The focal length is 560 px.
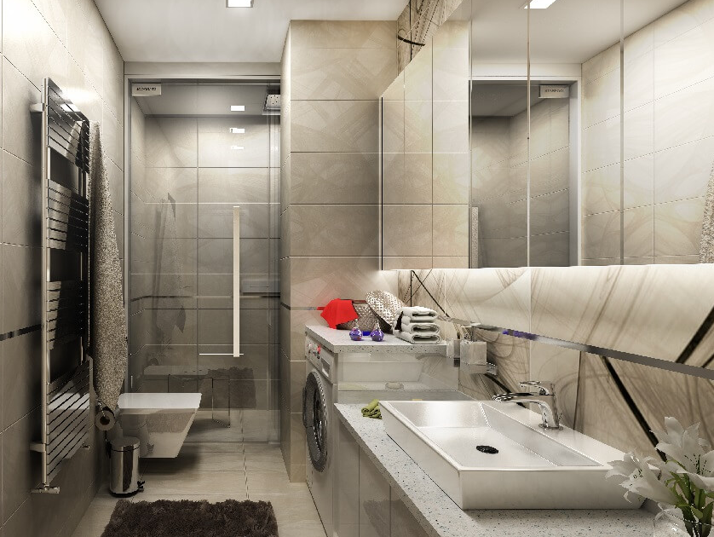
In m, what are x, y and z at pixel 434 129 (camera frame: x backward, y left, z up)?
(-2.50, -0.35, 0.62)

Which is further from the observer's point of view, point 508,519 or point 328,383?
point 328,383

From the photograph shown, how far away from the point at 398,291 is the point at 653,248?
2276mm

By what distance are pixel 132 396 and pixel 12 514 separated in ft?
6.29

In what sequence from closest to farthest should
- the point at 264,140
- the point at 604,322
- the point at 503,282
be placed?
the point at 604,322 < the point at 503,282 < the point at 264,140

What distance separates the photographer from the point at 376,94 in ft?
11.5

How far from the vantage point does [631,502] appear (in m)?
1.19

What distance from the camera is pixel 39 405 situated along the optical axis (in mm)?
2255

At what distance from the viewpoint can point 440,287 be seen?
8.80 ft

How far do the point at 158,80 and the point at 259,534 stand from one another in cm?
314

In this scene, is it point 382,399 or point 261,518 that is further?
point 261,518

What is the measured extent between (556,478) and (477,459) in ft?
1.34

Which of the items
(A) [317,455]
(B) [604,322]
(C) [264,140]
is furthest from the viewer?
(C) [264,140]

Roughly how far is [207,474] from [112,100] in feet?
8.18

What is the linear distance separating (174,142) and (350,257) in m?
1.68

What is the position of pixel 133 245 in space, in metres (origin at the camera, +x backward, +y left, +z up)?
(-4.05, 1.61, 0.16)

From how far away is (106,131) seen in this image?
348cm

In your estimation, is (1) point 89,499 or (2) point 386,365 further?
(1) point 89,499

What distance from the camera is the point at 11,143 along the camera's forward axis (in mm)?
1956

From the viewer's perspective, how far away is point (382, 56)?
349 cm

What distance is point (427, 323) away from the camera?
2.58 meters

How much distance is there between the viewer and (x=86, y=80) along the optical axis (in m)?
3.01

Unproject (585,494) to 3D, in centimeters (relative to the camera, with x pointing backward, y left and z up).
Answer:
(-123, -50, -49)
